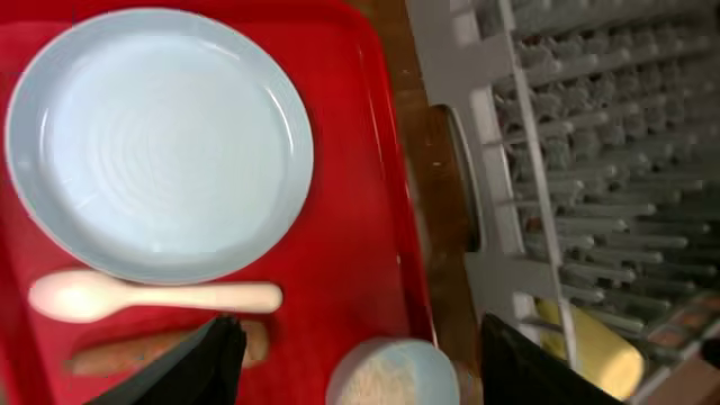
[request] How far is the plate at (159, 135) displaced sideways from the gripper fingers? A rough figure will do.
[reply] 14 cm to the left
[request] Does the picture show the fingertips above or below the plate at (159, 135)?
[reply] below
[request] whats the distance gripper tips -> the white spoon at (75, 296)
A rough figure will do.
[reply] about 22 cm
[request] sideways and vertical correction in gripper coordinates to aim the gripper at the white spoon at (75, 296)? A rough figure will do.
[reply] 18 cm to the left, 8 cm down
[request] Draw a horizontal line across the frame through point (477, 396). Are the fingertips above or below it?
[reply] above
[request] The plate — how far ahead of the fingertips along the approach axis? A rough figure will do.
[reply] about 17 cm
